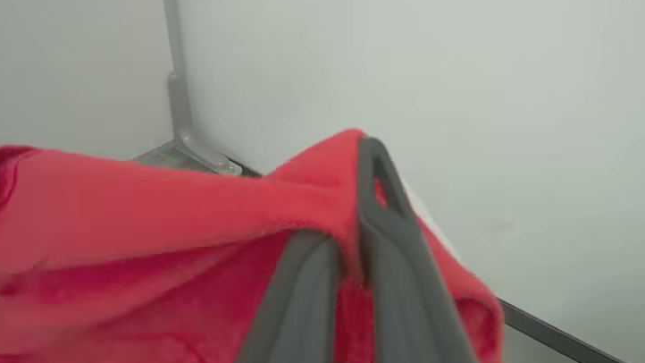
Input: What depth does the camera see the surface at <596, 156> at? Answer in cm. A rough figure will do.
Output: about 49 centimeters
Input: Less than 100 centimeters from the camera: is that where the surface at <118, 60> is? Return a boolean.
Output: true
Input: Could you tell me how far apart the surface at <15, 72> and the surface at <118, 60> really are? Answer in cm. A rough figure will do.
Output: about 16 centimeters
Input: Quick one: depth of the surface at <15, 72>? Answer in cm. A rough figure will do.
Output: about 66 centimeters
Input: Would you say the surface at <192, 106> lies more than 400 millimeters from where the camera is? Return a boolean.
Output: true
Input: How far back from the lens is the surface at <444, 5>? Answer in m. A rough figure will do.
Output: about 0.50 meters
